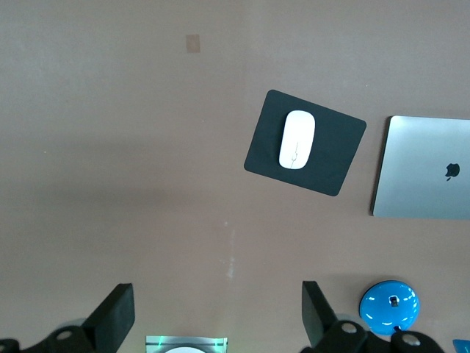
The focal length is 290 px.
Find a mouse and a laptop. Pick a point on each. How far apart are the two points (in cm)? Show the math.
Mouse: pixel (297, 139), depth ~ 53.7 cm
Laptop: pixel (423, 168), depth ~ 57.9 cm
Difference in the image plane ~ 27.4 cm
Depth difference = 57.9 - 53.7 = 4.2 cm
Straight-line distance = sqrt(difference in the image plane**2 + depth difference**2) = sqrt(27.4**2 + 4.2**2) = 27.7 cm
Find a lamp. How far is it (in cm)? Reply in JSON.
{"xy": [388, 307], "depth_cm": 64.7}
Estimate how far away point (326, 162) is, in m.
0.574
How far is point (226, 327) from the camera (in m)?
0.673
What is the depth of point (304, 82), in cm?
53.1
